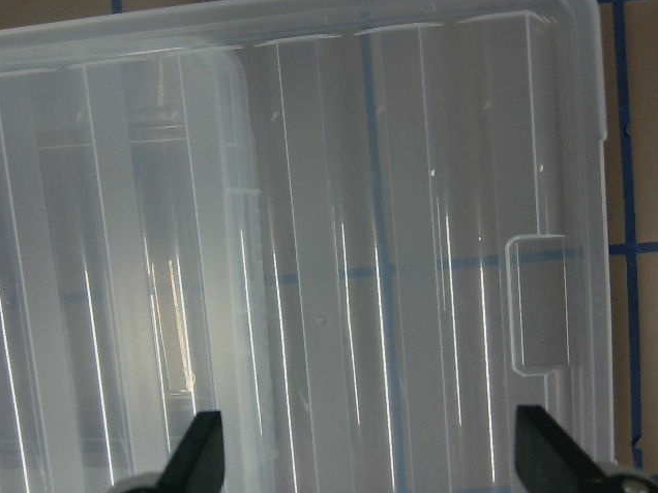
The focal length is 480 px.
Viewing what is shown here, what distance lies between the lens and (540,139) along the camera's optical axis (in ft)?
1.51

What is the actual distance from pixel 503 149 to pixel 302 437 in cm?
35.4

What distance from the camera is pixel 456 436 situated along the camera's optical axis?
0.49 m

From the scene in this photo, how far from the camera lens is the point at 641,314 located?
470 mm

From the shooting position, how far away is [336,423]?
0.50m

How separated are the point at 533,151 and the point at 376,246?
0.577ft

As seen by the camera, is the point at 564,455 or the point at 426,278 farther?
the point at 426,278

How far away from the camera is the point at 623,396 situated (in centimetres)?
47.9

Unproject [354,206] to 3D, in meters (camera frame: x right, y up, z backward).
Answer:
(0.025, 0.040, -0.474)

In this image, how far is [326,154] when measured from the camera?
47.0 cm

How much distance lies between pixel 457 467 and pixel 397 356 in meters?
0.13

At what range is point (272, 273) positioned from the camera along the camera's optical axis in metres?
0.48

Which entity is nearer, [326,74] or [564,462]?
[564,462]

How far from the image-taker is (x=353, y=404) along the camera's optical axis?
1.619 feet

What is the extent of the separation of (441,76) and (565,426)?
1.218ft

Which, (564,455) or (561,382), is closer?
(564,455)

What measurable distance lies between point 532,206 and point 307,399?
0.30 meters

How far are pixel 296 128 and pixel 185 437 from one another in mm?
379

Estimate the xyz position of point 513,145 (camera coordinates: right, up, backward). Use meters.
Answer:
(0.177, 0.097, -0.461)

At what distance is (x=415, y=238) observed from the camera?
18.67 inches

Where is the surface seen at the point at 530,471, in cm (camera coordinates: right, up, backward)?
(5.7, -6.4, -13.5)
